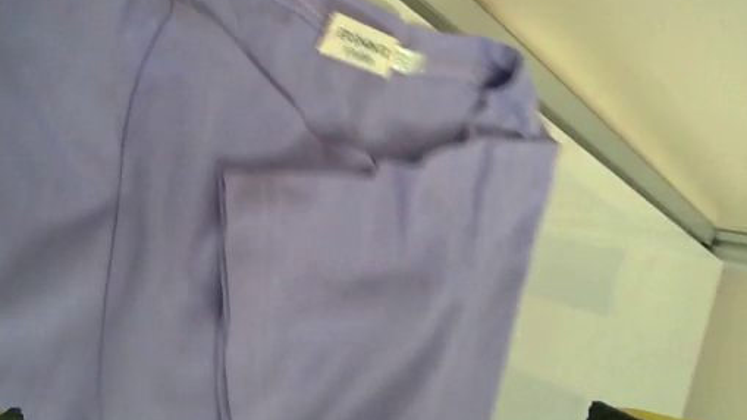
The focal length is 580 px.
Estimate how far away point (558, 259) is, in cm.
38.9
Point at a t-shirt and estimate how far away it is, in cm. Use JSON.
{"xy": [119, 285], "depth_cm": 18.9}
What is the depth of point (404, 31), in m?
0.257
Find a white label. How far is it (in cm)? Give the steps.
Pixel: (370, 47)
Opposite edges: (364, 70), (381, 32)
Size in pixels = √((381 − 364)² + (70 − 32)²) = 42 px
Real size ≈ 1.9 cm
Depth = focal length × real size / size in pixels = 580 × 1.9 / 42 = 26.2 cm
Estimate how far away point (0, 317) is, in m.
0.167
